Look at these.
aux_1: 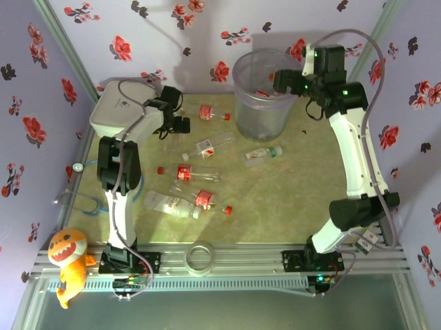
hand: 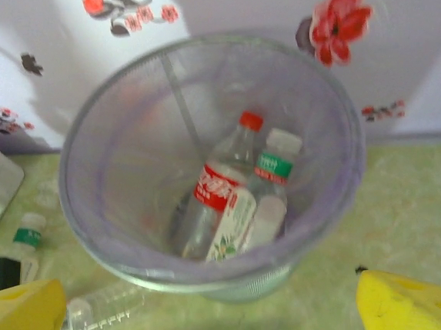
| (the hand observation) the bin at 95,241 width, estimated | 253 mm |
